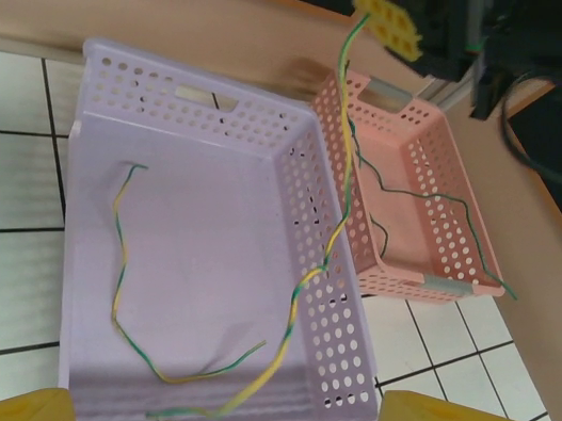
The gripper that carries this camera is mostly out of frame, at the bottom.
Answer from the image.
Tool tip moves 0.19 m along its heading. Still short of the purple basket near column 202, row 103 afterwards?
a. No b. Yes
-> b.
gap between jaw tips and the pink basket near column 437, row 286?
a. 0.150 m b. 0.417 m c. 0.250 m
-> b.
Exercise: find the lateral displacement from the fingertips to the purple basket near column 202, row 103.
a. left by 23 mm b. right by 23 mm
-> a.
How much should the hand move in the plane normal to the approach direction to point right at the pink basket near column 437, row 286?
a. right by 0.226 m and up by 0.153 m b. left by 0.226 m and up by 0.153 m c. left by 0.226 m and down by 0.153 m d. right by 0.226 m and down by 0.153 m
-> d.
